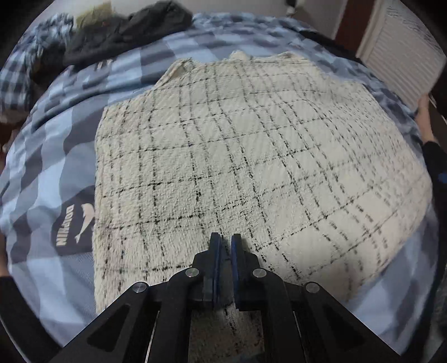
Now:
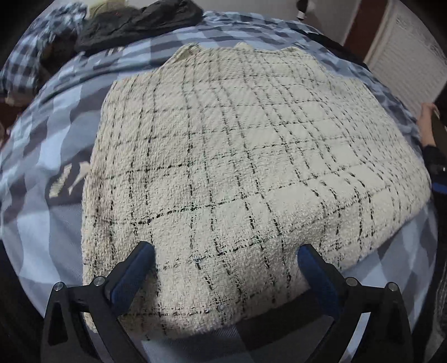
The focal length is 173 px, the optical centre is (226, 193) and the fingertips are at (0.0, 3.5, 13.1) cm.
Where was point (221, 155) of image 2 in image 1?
[232, 204]
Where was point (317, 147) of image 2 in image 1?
[326, 180]
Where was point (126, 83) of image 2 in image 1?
[118, 111]
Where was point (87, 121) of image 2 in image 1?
[81, 155]
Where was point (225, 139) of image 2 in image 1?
[233, 182]
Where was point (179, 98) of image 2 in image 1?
[178, 130]
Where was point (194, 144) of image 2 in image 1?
[202, 191]
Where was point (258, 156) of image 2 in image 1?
[268, 202]
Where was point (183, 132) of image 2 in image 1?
[189, 177]
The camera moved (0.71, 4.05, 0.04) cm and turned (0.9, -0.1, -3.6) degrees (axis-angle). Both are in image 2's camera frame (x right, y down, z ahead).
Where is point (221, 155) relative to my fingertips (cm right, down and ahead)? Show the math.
Same point in image 1: (232, 204)
Lens distortion: small
Without the rotation = (232, 204) rotated by (-0.9, 0.1, 3.6) degrees = (232, 207)
Parallax in y = 207 − 155 = 52 px
Pixels from centre = 207 − 193 = 14 px
Depth = (focal length × move down − pixels from centre × move ahead) ÷ parallax = (173 × 4.05 − 14 × 0.04) ÷ 52 = (700.65 − 0.56) ÷ 52 = 700.09 ÷ 52 = 13.5 cm
Right of the camera = (x − centre x) × depth ÷ focal length = (221 − 226) × 13.5 ÷ 173 = -0.4 cm
Down from the camera = (y − centre y) × depth ÷ focal length = (155 − 193) × 13.5 ÷ 173 = -3.0 cm
From the fingertips = (right, down, depth) − fingertips = (-0.4, -3.0, 13.5) − (0.0, 3.5, 13.1) = (-0.4, -6.5, 0.4) cm
Is that point where the fingertips would close? no
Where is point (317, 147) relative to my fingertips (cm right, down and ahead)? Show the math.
Same point in image 1: (326, 180)
Lens distortion: too large to triangulate
Depth ≈ 15.2 cm
Right of the camera ≈ 9.2 cm
Down from the camera ≈ -4.6 cm
From the fingertips = (right, down, depth) − fingertips = (9.2, -4.6, 15.2) − (0.0, 3.5, 13.1) = (9.2, -8.1, 2.1) cm
Is that point where the fingertips would close? no
